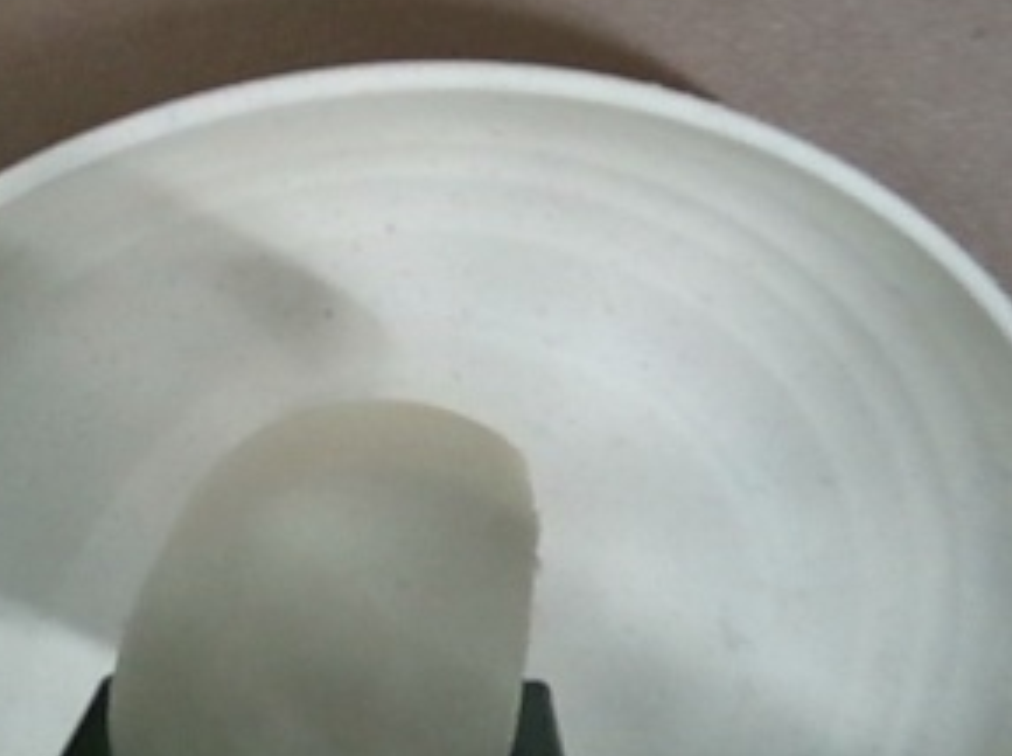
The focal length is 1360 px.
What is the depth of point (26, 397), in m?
0.16
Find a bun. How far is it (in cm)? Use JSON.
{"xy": [327, 719], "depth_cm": 12.3}
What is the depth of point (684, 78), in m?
0.18
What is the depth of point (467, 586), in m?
0.13
